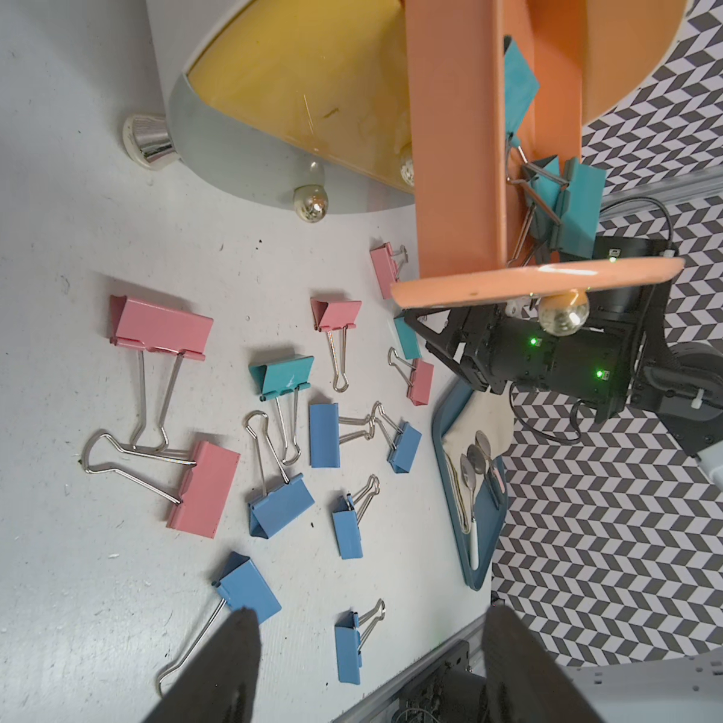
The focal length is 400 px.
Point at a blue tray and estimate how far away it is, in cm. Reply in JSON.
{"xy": [493, 505], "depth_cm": 74.9}
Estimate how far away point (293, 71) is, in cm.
15.0
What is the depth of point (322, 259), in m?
0.380
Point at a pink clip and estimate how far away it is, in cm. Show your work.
Position in the image: (151, 327)
Opposite edges: (112, 318), (207, 338)
Apparent size = sqrt((207 - 112)**2 + (338 - 318)**2) = 97 px
Physical size ~ 5.4 cm
Depth = focal length * physical size / apparent size = 400 * 5.4 / 97 = 22.3 cm
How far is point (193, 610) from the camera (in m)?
0.258
